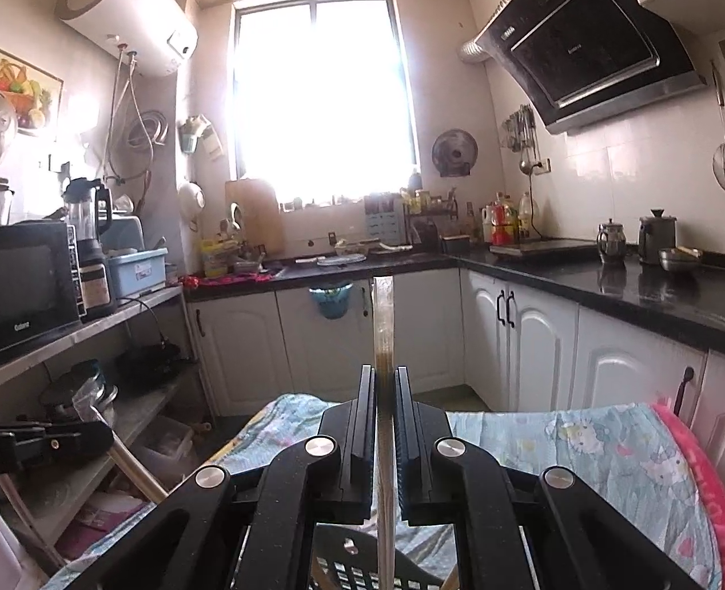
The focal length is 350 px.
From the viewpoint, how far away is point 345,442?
83 millimetres

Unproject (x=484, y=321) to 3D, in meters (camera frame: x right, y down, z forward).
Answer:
(0.490, 0.110, 1.360)

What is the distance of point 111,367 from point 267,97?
5.833 ft

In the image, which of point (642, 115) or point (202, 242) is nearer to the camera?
point (642, 115)

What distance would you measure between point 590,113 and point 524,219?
0.715 m

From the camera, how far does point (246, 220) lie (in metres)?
1.922

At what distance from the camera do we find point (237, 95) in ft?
6.244

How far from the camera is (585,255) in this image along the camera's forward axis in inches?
41.45

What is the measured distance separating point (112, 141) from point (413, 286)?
165.8 cm

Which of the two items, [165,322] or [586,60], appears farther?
[165,322]

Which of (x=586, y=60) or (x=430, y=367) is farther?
(x=430, y=367)

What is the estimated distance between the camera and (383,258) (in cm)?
166.4

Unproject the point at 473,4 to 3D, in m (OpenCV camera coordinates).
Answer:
(0.741, -2.054, 1.751)

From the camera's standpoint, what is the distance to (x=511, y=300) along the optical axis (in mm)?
1099

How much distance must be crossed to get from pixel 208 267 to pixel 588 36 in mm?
2091

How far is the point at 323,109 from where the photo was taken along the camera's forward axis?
1960mm

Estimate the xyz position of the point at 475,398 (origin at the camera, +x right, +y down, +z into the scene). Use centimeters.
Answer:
(52.2, 48.3, 152.4)

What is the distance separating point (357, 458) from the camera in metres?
0.077

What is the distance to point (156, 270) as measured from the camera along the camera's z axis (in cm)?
129.7

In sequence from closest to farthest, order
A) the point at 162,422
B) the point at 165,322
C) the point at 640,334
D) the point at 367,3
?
the point at 640,334, the point at 162,422, the point at 165,322, the point at 367,3

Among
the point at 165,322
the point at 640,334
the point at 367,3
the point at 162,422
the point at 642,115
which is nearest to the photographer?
the point at 640,334

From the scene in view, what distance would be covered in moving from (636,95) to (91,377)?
6.244ft

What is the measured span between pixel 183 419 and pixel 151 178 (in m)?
1.226
